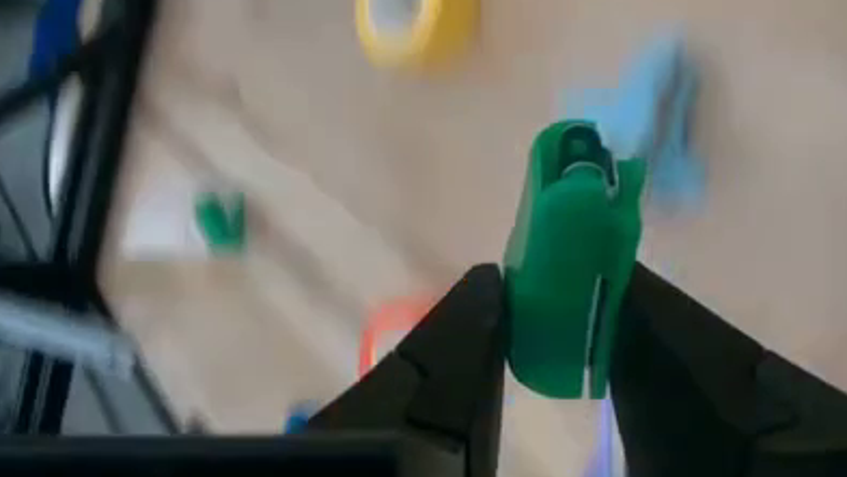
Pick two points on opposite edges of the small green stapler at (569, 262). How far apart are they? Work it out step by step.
Physical size ≈ 3.8 cm
Endpoints: (540, 394), (599, 130)
Apparent size = sqrt((599 - 540)^2 + (394 - 130)^2) = 271 px
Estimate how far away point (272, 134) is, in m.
0.439
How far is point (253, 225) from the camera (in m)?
0.448
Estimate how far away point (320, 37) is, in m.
0.410
